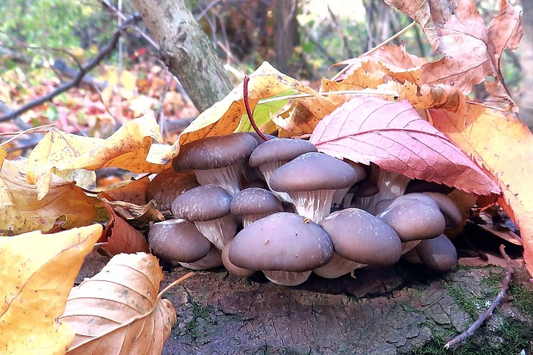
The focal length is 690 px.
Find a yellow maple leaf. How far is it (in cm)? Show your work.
Position in the image: (235, 103)
Endpoints: (174, 144), (291, 77)
Size in pixels = √((291 − 174)² + (144 − 77)²) = 135 px
True size ≈ 6.9 cm
Distance = focal length × true size ÷ size in pixels = 690 × 6.9 ÷ 135 = 35.3 cm
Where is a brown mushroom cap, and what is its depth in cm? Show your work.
Position in the image: (281, 244)
Endpoints: (229, 247), (331, 242)
Size in pixels = √((331 − 229)² + (247 − 242)²) = 102 px
True size ≈ 4.5 cm
Distance = focal length × true size ÷ size in pixels = 690 × 4.5 ÷ 102 = 30.4 cm
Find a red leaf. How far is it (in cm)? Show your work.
Position in the image: (398, 144)
Endpoints: (324, 117), (498, 187)
Size in pixels = √((498 − 324)² + (187 − 117)²) = 188 px
True size ≈ 9.2 cm
Distance = focal length × true size ÷ size in pixels = 690 × 9.2 ÷ 188 = 33.8 cm
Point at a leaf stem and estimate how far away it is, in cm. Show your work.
Position in the image: (333, 92)
Endpoints: (260, 100), (399, 94)
Size in pixels = √((399 − 260)² + (100 − 94)²) = 139 px
True size ≈ 7.3 cm
Distance = focal length × true size ÷ size in pixels = 690 × 7.3 ÷ 139 = 36.2 cm
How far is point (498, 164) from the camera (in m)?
0.354
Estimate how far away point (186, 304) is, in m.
0.332
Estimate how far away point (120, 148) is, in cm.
34.4
